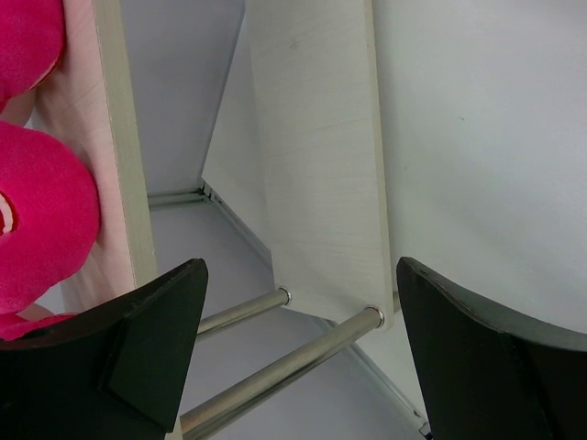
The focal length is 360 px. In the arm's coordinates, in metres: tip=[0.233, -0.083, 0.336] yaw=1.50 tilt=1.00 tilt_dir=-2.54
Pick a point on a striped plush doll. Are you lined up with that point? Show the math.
Striped plush doll: at (49, 213)
Where the gripper would land, going straight down: (518, 205)
Gap right in the image ~ -0.146 m
Gap up in the image ~ 0.017 m, ignoring height (the point only appears below the landing spot because of the viewpoint)
Image right, in the arm's axes = (cos(yaw), sin(yaw)) = (cos(1.50), sin(1.50)) = (0.071, 0.997)
Image up, in the arm's axes = (-sin(yaw), cos(yaw)) = (-0.997, 0.071)
Move = gap right * image right + gap up * image up = -0.146 * (0.071, 0.997) + 0.017 * (-0.997, 0.071) = (-0.027, -0.144) m
Goal = tip + move = (0.233, -0.083) + (-0.027, -0.144) = (0.206, -0.227) m
Length of the move = sqrt((-0.027)**2 + (-0.144)**2) = 0.147 m
Lined up (within 0.02 m)? 0.147 >= 0.02, so no
